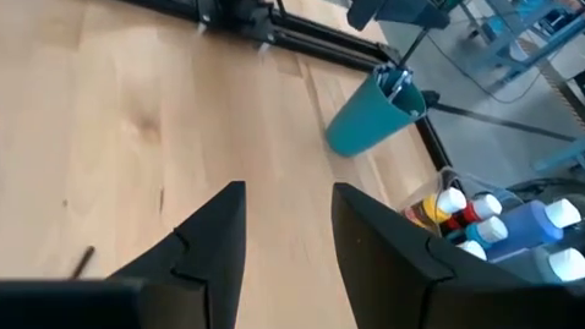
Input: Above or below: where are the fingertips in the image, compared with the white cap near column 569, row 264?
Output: above
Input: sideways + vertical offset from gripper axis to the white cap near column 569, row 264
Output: 30.2 centimeters right, then 20.7 centimeters down
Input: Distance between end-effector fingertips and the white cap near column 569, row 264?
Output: ~43.0 centimeters
